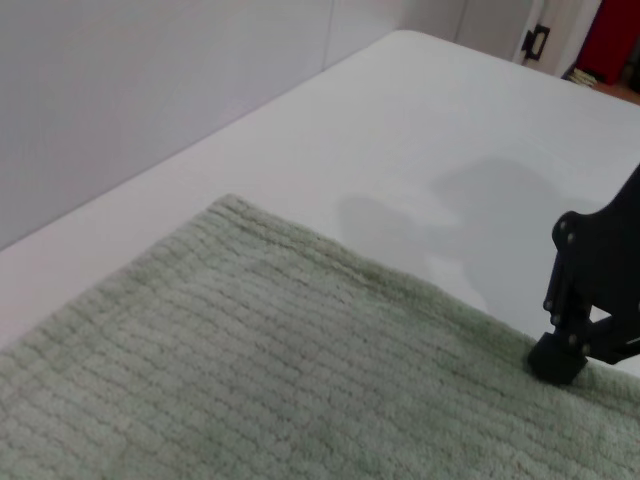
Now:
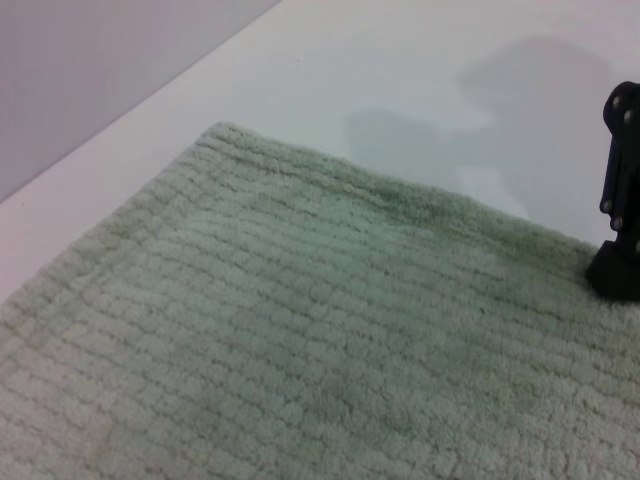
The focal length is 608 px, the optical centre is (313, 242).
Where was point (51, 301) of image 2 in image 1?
[75, 332]
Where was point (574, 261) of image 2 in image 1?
[517, 349]
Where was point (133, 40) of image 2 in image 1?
[161, 114]
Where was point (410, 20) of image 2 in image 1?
[392, 128]
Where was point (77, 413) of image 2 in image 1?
[96, 431]
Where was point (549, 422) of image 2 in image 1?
[490, 477]
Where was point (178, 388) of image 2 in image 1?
[185, 419]
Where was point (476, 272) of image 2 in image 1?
[438, 349]
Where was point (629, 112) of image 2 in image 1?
[572, 234]
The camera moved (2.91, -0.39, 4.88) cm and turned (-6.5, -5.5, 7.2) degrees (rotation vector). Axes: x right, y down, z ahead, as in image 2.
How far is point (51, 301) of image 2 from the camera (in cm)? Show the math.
Same point in image 1: (75, 332)
Lens distortion: small
Without the rotation = (75, 332) rotated by (6.5, 5.5, -7.2) degrees = (151, 285)
Parallax in x = 151 - 51 = 100 px
Pixels from centre = 151 - 313 = -162 px
Depth = (focal length * move right - pixels from centre * move ahead) / parallax = (608 * 2.91 - (-162) * 4.88) / 100 = (1769.28 - (-790.56)) / 100 = 2559.84 / 100 = 25.6 cm
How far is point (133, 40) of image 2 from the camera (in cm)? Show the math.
Same point in image 1: (161, 114)
Lens distortion: small
Without the rotation = (161, 114) rotated by (6.5, 5.5, -7.2) degrees = (199, 60)
Parallax in x = 199 - 133 = 66 px
Pixels from centre = 199 - 313 = -114 px
Depth = (focal length * move right - pixels from centre * move ahead) / parallax = (608 * 2.91 - (-114) * 4.88) / 66 = (1769.28 - (-556.32)) / 66 = 2325.6 / 66 = 35.2 cm
